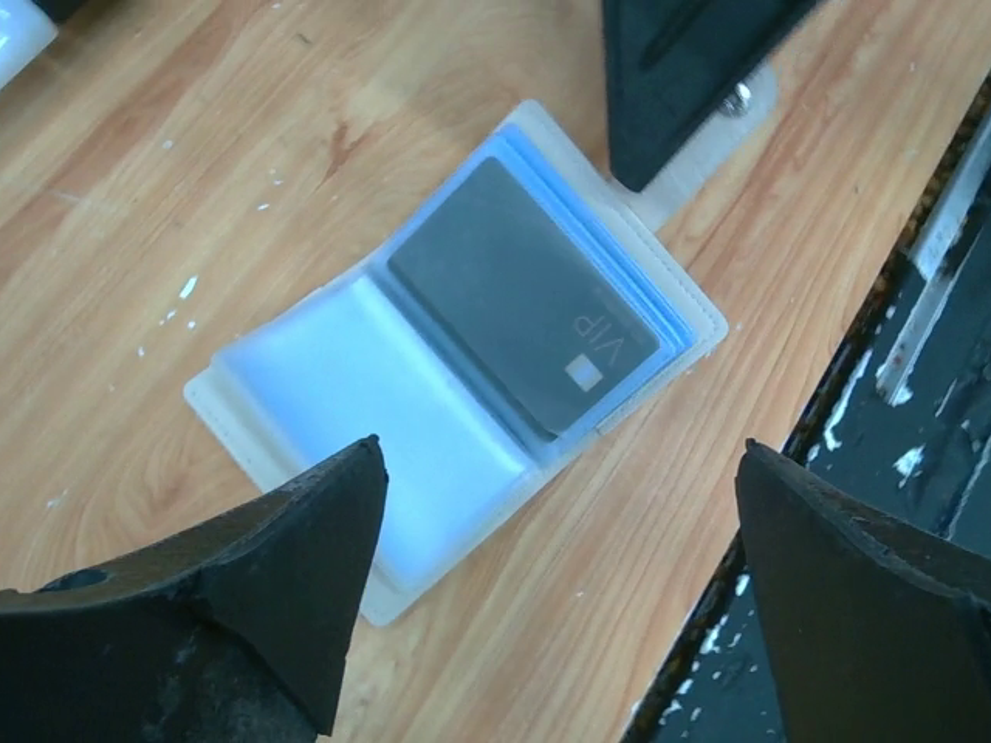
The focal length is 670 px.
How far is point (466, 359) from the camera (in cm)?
23.1
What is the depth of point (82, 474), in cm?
21.4
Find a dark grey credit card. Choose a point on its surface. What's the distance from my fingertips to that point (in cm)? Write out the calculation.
Where the fingertips would meet: pixel (561, 456), depth ≈ 14.9 cm
Dark grey credit card: pixel (521, 301), depth ≈ 22.4 cm
Forward = object depth - fingertip depth = 22.4 - 14.9 = 7.5 cm
Right of the fingertips ≈ -1.4 cm
Down from the fingertips ≈ -4.3 cm
Distance = √(forward² + right² + down²) = √(7.5² + (-1.4)² + (-4.3)²) = 8.8 cm
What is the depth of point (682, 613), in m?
0.240
